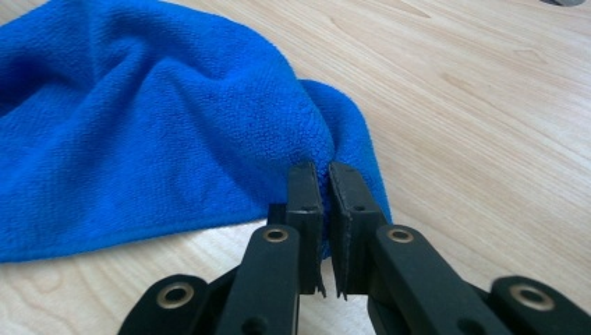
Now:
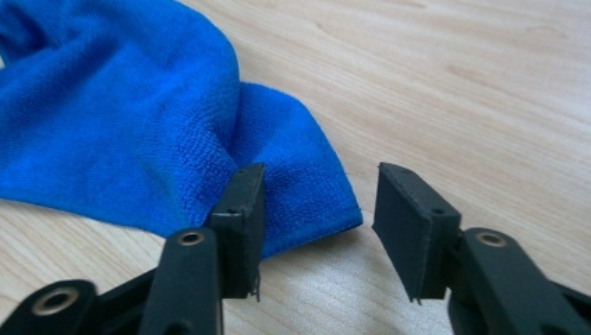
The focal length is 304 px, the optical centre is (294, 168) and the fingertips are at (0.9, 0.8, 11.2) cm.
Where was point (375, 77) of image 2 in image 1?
[378, 74]
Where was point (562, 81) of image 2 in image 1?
[535, 100]
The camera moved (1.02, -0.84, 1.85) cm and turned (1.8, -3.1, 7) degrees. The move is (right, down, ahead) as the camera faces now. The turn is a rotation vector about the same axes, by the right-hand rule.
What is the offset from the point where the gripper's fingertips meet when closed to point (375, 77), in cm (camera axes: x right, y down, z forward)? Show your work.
In image 1: (378, 74)
Lens distortion: small
With the camera's turn undone = (378, 74) rotated by (-1.8, 3.1, -7) degrees = (383, 72)
Parallax in x = 383 - 375 = 8 px, too small to triangulate
Depth ≈ 17.6 cm
Right of the camera = (x - centre x) × depth / focal length = (375 - 294) × 17.6 / 304 = 4.7 cm
Down from the camera = (y - centre y) × depth / focal length = (77 - 168) × 17.6 / 304 = -5.3 cm
Offset = (right, down, depth) - fingertips = (4.7, -5.3, 17.6) - (0.9, 0.8, 11.2) = (3.8, -6.1, 6.4) cm
If I closed now, would that point be between the fingertips? no
